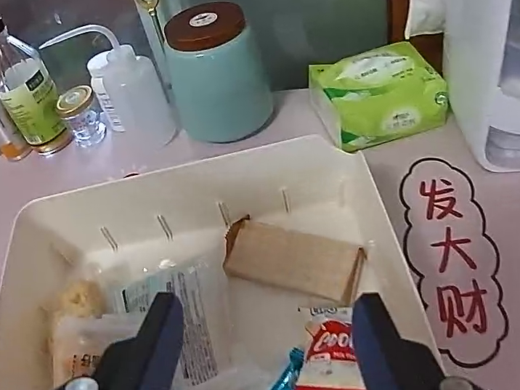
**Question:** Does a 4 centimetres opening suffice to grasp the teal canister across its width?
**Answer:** no

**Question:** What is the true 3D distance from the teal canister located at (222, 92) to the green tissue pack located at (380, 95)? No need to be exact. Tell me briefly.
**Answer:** Estimated: 16 centimetres.

